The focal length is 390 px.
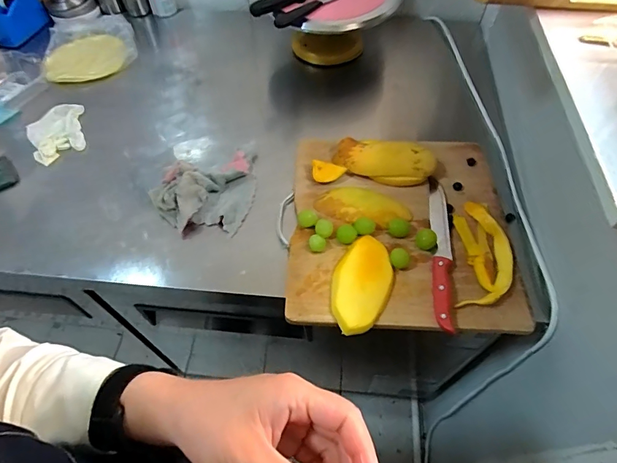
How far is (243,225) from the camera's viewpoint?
2.113 ft

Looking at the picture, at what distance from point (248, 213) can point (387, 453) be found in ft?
2.934

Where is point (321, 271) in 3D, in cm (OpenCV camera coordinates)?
(1.9, 5.8, 57.6)

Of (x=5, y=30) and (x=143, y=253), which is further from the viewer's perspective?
(x=5, y=30)

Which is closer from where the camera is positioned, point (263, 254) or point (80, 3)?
point (263, 254)

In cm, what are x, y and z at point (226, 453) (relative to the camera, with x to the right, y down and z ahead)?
(-4.5, 12.1, 21.3)

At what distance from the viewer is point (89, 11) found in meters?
0.959

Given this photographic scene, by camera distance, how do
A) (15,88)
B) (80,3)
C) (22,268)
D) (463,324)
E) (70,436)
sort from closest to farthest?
(70,436) → (463,324) → (22,268) → (15,88) → (80,3)

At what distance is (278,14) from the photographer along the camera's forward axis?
30.02 inches

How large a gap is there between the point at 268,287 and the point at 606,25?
0.524 meters

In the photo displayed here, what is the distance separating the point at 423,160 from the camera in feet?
2.074

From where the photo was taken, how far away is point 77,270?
601 millimetres

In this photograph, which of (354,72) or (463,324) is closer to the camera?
(463,324)

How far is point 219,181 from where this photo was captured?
663mm

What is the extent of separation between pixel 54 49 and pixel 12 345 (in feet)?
2.728

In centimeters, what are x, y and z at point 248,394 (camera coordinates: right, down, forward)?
(-3.6, 9.7, 23.3)

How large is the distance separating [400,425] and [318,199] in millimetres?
868

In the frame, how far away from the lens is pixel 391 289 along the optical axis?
55.4 centimetres

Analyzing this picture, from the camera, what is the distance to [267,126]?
37.48 inches

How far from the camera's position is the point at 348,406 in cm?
22.6

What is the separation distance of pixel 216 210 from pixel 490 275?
0.437 meters

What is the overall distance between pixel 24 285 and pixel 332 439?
63.8 cm

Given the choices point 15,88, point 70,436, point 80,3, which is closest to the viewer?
point 70,436
